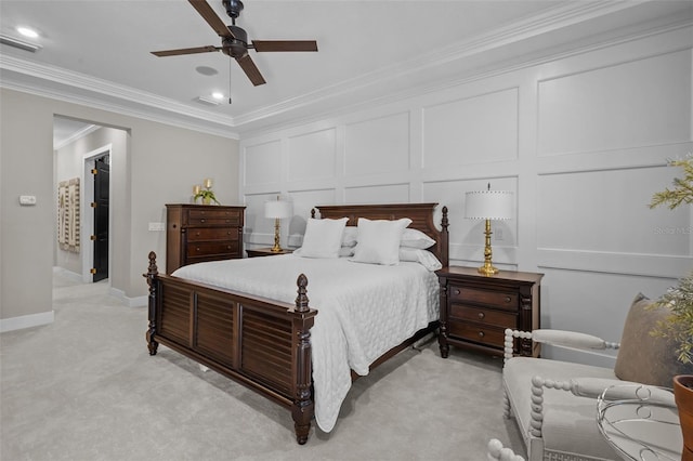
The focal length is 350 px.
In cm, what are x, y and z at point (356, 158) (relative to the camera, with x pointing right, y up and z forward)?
(13, 91, 438)

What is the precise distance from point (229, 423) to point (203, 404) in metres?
0.32

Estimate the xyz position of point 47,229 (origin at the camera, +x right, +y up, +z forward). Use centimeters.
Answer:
(-352, 1, 406)

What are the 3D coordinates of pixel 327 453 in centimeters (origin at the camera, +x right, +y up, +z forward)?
(-10, -116, 179)

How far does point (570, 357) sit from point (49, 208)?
18.7ft

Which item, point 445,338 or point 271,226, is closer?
point 445,338

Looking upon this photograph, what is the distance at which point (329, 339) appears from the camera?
1998 mm

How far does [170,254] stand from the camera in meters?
4.86

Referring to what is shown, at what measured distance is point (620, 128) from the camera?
2.72m

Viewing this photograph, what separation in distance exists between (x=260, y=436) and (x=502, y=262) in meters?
2.54

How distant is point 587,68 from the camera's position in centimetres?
286

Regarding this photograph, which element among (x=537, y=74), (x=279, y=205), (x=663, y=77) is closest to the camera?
(x=663, y=77)

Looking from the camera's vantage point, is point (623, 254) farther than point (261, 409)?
Yes

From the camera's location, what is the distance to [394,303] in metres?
2.70

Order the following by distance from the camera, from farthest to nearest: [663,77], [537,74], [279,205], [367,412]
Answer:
[279,205] > [537,74] > [663,77] > [367,412]

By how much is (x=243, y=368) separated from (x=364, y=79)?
3.16m

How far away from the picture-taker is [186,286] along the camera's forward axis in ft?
8.85

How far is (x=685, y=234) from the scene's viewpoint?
247 centimetres

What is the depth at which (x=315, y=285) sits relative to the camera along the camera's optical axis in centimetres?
227

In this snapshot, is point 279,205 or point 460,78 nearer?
point 460,78

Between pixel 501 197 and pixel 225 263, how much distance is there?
2488 mm

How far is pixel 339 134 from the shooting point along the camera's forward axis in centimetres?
455

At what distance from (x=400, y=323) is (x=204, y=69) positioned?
331 cm
